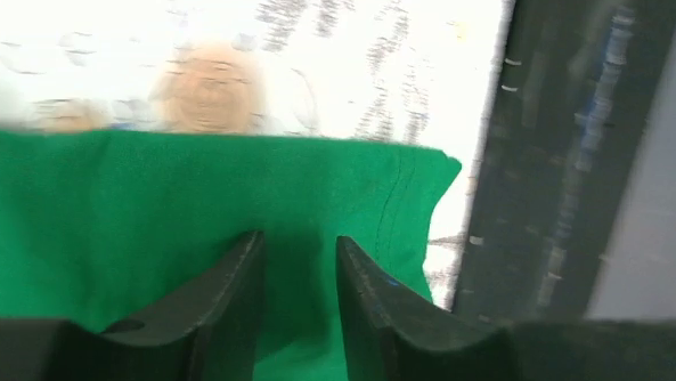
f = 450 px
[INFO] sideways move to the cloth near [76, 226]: Left by 5.9 centimeters.
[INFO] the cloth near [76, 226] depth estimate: 11.9 centimeters.
